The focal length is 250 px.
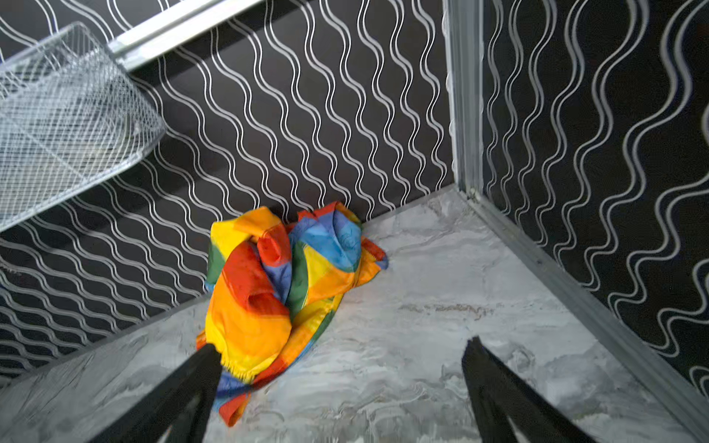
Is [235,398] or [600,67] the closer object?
[600,67]

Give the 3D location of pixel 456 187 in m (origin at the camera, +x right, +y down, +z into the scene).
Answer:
(0.241, -0.056, 0.523)

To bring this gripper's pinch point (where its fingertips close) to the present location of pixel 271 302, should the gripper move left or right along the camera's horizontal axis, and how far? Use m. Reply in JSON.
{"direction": "left", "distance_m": 0.098}

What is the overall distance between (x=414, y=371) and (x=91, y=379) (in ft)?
2.089

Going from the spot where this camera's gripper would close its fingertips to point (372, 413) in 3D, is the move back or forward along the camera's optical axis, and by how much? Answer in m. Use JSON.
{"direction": "forward", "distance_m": 0.206}

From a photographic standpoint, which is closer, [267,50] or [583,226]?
[583,226]

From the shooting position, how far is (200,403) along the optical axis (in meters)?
0.082

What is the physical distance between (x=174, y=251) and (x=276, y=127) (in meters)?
0.330

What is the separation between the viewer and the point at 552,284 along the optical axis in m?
0.325

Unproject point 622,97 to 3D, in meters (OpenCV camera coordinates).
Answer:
(0.245, -0.096, 0.216)

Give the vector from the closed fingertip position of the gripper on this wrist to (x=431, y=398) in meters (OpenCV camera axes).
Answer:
(0.106, 0.151, 0.196)

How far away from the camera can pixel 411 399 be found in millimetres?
296

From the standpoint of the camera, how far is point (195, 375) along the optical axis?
78 mm

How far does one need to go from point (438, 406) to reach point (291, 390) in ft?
0.643

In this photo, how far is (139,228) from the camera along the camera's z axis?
1.557 ft

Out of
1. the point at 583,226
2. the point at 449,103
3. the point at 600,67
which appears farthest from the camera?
the point at 449,103

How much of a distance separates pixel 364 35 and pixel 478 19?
16.2 centimetres

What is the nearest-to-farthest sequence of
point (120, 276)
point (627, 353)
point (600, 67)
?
point (600, 67) → point (627, 353) → point (120, 276)

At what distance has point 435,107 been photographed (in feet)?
1.463

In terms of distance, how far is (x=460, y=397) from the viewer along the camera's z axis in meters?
0.282

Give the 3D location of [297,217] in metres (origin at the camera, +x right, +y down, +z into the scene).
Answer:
(-0.096, 0.005, 0.525)

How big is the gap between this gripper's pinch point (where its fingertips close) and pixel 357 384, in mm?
283

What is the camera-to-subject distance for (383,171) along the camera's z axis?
0.499 m

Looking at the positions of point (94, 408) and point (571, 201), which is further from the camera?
point (94, 408)

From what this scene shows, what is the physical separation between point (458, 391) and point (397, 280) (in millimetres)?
161

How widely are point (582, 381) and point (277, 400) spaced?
0.362 metres

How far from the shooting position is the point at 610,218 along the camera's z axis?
0.270 meters
